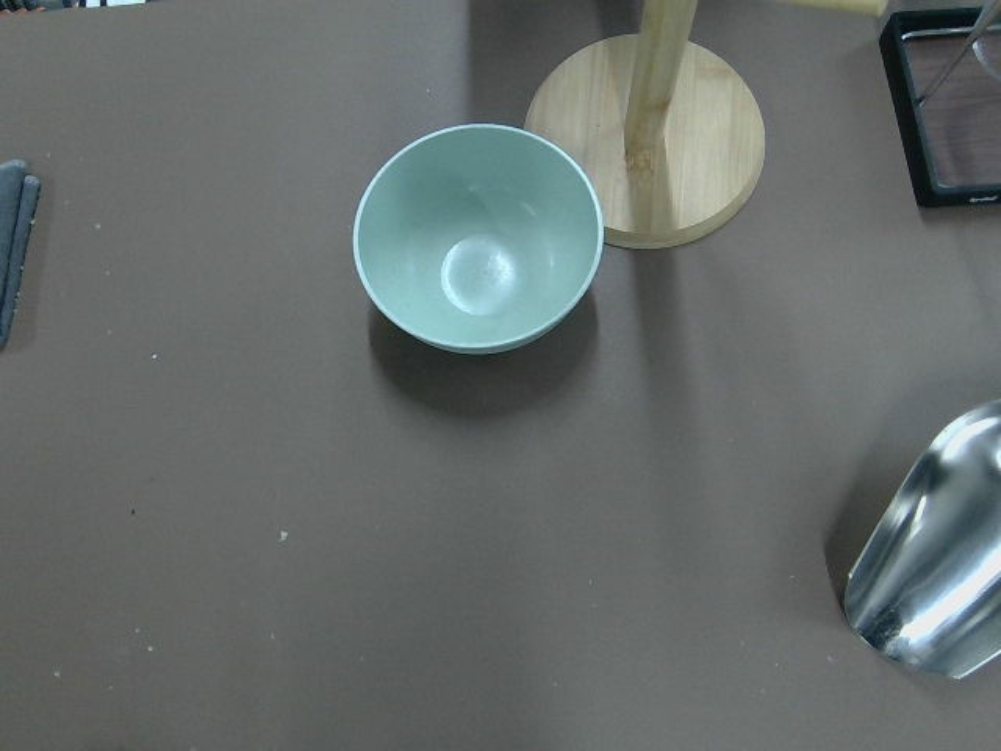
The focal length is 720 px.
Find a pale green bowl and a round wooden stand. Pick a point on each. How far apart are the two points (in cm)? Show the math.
Pale green bowl: pixel (477, 226), depth ≈ 43.4 cm
Round wooden stand: pixel (651, 113), depth ≈ 41.2 cm
Offset in the image plane ≈ 11.6 cm
Depth offset = 43.4 - 41.2 = 2.2 cm
Straight-line distance = sqrt(offset in the image plane^2 + depth offset^2) = sqrt(11.6^2 + 2.2^2) = 11.8 cm
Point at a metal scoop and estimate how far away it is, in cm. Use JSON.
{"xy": [923, 595], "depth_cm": 35.5}
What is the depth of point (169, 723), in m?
0.38
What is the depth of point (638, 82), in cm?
39.5
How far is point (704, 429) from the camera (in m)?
0.41
